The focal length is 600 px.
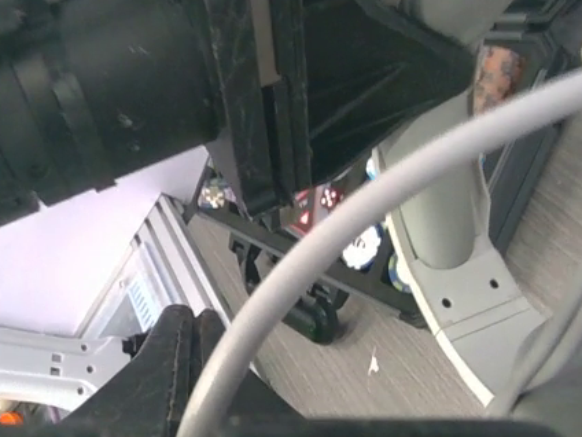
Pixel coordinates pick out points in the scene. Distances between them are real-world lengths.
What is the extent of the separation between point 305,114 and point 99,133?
59mm

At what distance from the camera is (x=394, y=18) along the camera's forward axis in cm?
17.7

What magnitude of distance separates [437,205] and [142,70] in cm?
12.6

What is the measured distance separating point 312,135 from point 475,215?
0.283 feet

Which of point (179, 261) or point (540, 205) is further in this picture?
point (179, 261)

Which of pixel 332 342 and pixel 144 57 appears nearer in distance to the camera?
pixel 144 57

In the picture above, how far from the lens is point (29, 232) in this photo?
738 millimetres

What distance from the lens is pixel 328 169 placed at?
0.204m

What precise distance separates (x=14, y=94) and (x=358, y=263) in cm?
35.8

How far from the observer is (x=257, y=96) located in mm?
153

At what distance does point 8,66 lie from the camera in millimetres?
138

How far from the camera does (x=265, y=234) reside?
0.552m

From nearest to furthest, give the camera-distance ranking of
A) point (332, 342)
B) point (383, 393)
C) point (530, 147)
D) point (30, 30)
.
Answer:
point (30, 30), point (530, 147), point (383, 393), point (332, 342)

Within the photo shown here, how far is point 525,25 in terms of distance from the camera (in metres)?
0.425

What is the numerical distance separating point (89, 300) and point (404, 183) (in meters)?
0.846

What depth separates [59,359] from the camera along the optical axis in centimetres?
44.1

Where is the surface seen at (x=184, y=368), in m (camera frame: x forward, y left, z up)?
(0.100, 0.018, -0.026)

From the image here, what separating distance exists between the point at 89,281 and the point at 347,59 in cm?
72.9

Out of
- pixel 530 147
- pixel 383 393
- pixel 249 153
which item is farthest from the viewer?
pixel 383 393

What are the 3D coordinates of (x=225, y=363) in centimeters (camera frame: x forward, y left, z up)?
(7.2, 0.8, -1.8)

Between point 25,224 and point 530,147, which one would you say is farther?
point 25,224

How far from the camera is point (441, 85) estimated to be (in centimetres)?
21.0

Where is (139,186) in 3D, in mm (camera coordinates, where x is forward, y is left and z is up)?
(785, 205, 44)
